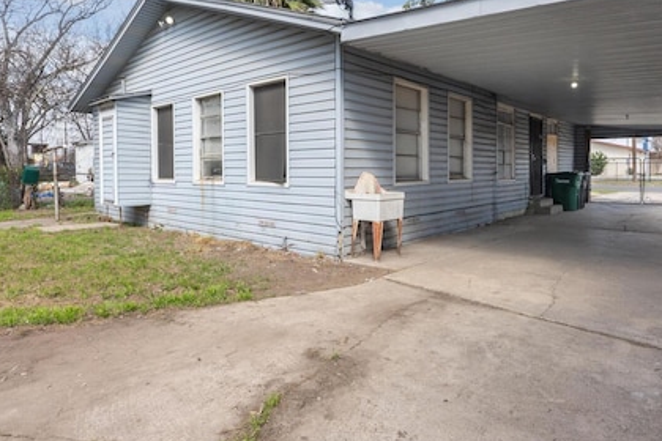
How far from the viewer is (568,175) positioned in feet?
40.7

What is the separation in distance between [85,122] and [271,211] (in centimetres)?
1758

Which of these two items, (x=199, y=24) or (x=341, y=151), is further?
(x=199, y=24)

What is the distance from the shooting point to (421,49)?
584cm

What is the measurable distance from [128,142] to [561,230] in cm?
868

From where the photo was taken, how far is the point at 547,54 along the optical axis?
5787 millimetres

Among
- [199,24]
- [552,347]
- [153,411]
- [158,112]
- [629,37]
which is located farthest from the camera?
[158,112]

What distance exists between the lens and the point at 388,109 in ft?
21.6

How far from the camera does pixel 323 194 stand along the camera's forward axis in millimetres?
6174

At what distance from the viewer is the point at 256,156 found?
7.12 metres

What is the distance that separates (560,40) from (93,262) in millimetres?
6360

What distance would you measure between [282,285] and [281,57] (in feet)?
11.1

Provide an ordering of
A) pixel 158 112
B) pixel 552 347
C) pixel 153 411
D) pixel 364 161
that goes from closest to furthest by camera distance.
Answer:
pixel 153 411, pixel 552 347, pixel 364 161, pixel 158 112

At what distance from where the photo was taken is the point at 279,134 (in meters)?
6.75

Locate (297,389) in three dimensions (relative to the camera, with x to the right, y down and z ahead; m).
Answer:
(-0.19, 0.95, 2.71)

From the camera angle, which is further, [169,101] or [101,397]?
[169,101]

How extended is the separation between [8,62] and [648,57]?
16.2 m

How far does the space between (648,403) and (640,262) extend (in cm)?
415

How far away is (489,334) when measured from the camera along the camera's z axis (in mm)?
3489

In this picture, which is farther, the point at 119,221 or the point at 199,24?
the point at 119,221

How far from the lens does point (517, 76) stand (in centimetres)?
743

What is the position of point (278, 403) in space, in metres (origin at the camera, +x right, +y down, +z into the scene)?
(-0.28, 0.97, 2.56)

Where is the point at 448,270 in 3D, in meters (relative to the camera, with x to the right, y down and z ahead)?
(1.41, 0.58, 5.46)
